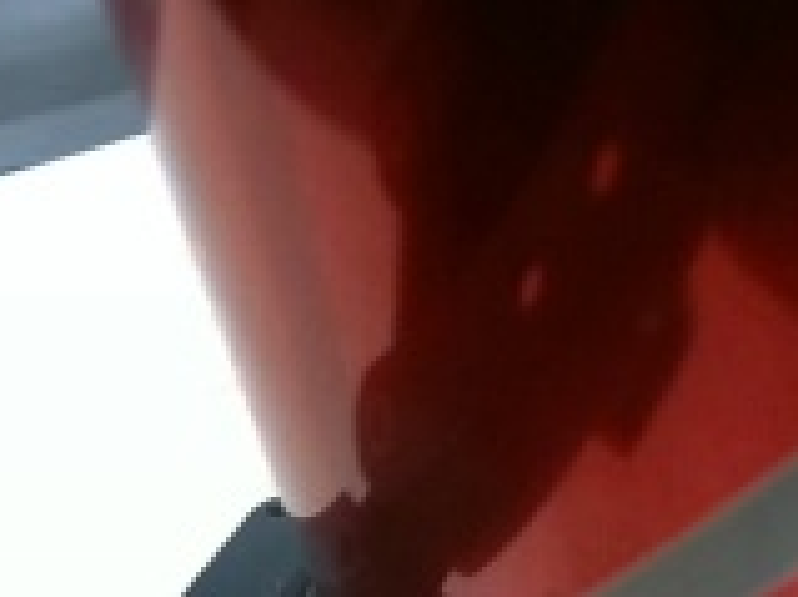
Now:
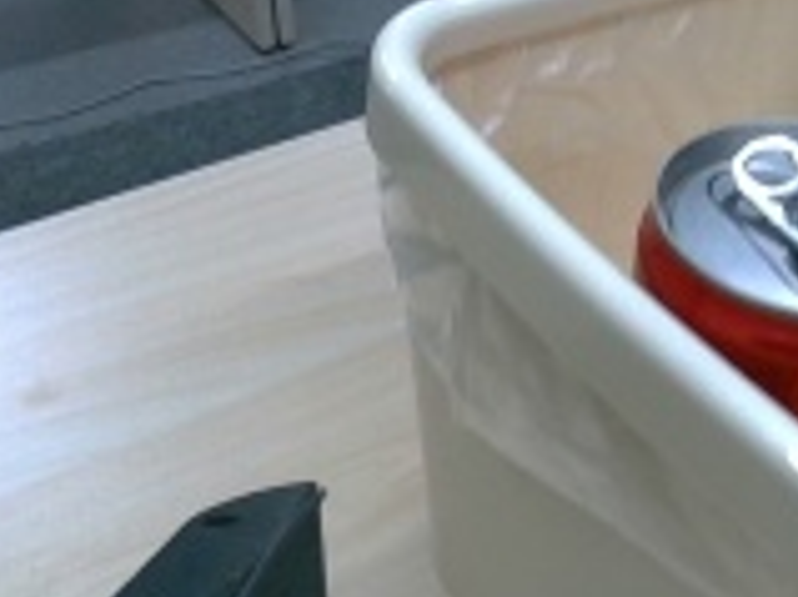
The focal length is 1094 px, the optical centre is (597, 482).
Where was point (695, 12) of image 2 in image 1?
out of view
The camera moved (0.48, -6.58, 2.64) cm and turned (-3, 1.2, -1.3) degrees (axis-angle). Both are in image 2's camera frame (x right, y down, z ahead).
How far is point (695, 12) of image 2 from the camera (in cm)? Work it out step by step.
Same point in image 1: out of view, so can't triangulate
Depth by eye ≈ 25.3 cm
